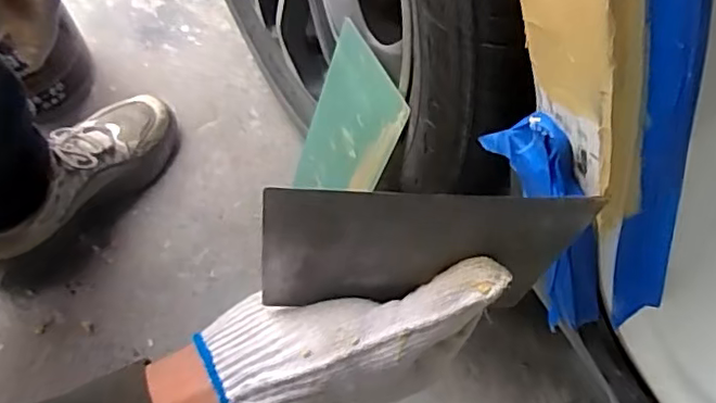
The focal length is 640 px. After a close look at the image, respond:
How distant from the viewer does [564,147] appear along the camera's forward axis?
271 millimetres

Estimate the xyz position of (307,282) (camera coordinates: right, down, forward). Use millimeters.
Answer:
(-22, 37, 289)

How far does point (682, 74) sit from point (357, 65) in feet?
1.065

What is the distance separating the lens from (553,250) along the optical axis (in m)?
0.283

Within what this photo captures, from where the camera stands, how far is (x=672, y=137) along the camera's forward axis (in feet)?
0.776

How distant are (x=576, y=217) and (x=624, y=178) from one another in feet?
0.085

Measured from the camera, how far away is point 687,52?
8.24 inches

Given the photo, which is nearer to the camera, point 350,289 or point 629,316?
point 350,289

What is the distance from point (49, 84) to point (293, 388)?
25.25 inches

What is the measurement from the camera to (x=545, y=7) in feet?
0.749

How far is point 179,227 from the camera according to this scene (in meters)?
0.753

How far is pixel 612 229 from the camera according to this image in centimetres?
28.4

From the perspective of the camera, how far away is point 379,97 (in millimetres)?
509

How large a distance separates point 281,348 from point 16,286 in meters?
0.547

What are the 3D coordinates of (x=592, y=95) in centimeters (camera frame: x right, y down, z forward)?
(8.7, -3.9, 23.2)

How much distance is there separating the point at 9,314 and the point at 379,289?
1.862ft

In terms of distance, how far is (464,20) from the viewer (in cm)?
34.6

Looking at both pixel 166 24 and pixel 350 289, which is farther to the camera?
pixel 166 24

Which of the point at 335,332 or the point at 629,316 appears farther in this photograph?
the point at 629,316

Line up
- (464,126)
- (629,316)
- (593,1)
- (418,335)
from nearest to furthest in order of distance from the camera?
(593,1) < (418,335) < (629,316) < (464,126)

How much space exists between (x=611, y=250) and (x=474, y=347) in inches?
16.68

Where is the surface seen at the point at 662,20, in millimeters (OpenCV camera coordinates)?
(100, -59, 204)

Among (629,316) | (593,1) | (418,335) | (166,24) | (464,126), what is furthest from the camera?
(166,24)
